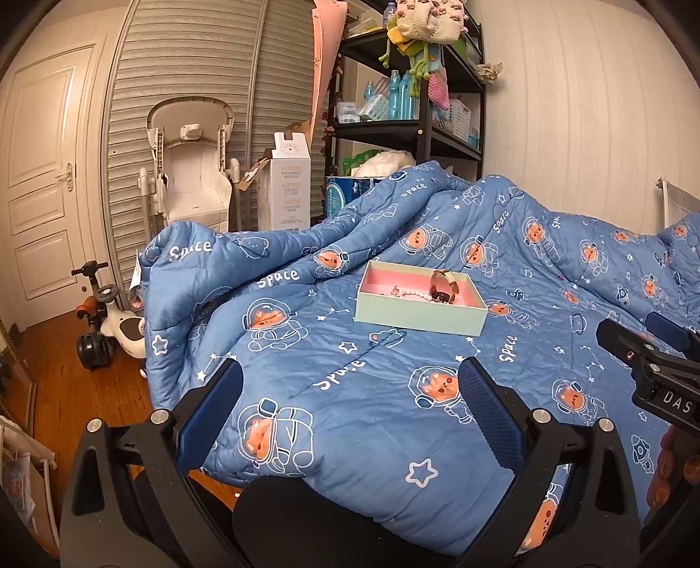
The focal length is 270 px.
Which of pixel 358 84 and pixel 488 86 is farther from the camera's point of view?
pixel 358 84

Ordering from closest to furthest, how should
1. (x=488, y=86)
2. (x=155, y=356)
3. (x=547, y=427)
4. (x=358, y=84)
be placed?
1. (x=547, y=427)
2. (x=155, y=356)
3. (x=488, y=86)
4. (x=358, y=84)

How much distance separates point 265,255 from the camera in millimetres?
428

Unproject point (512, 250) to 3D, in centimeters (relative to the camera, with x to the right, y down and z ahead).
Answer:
(40.5, -8.0, 57.7)

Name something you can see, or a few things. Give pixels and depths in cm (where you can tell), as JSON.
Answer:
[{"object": "white high chair", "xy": [193, 175], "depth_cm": 117.3}, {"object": "pearl bracelet", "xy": [407, 292]}, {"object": "toy scooter", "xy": [105, 319]}, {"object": "door", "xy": [40, 175]}, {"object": "black shelf", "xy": [420, 131], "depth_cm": 80.6}, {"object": "tall white carton", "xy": [287, 184], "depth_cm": 69.6}]

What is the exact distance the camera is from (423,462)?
180 mm

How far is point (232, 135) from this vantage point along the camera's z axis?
1.30 metres

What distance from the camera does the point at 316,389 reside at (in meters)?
0.26

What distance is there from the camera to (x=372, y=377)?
0.29 metres

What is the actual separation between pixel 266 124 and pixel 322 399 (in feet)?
5.64

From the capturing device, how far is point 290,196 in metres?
0.72

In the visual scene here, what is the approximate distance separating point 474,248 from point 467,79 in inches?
46.63

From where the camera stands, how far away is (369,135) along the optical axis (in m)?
0.98

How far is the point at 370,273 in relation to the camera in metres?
0.53

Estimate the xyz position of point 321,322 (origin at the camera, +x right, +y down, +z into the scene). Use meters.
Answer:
(-0.039, 0.057, 0.378)

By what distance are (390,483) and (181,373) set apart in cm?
30.8

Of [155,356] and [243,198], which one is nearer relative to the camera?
[155,356]

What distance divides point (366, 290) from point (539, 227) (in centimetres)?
48.1
